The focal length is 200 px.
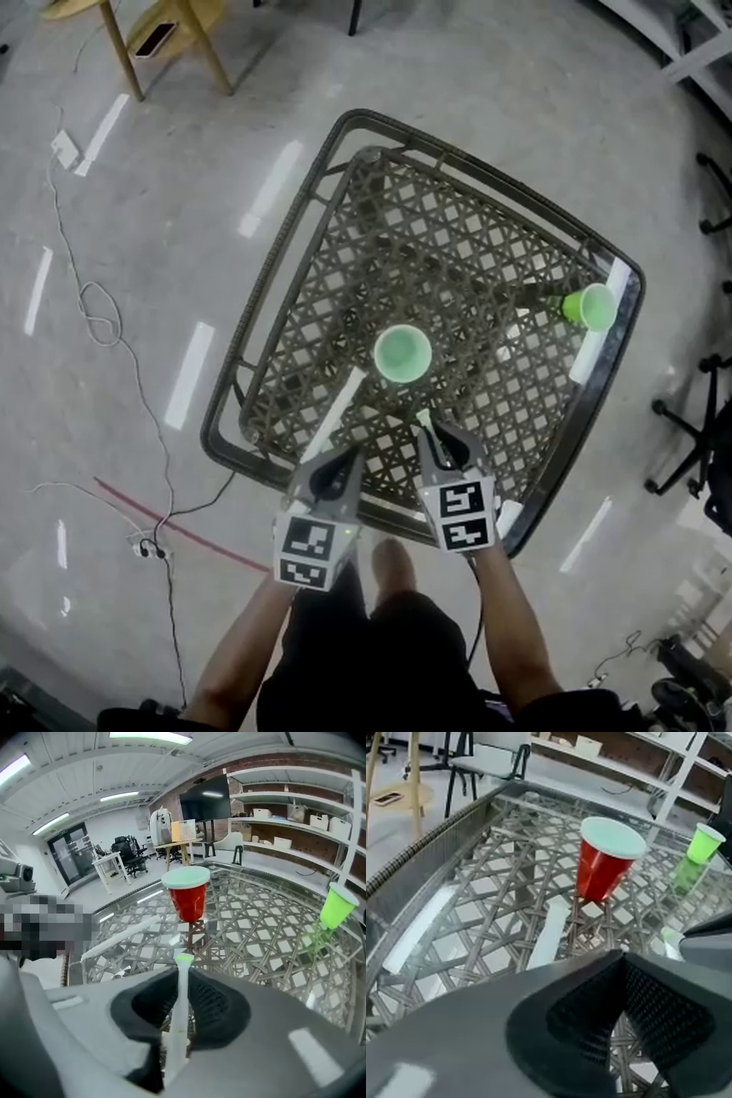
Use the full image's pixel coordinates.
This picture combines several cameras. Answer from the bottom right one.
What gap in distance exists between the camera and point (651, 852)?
1.257ft

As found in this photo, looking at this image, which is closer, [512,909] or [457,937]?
[457,937]

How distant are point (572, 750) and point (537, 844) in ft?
6.316

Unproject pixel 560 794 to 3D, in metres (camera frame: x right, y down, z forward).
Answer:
(0.014, -0.294, 0.459)

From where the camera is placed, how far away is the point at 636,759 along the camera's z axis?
1886 mm

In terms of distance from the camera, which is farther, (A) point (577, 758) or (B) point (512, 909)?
(A) point (577, 758)

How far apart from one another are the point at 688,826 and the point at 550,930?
2.894m

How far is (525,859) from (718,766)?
107.21 inches

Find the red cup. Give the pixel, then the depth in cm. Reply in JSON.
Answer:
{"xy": [605, 861], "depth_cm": 19.3}

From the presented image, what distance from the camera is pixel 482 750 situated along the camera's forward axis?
7.015ft

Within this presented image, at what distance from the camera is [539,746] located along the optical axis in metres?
2.105

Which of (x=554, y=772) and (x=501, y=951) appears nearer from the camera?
(x=501, y=951)

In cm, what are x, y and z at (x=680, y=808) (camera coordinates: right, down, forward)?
(181.5, -145.1, 219.0)

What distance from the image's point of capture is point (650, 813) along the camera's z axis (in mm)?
2058

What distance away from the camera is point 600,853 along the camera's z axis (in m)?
0.188

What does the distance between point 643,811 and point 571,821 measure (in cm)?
221.7

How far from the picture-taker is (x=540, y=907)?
0.795 ft

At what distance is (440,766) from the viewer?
1.846 metres
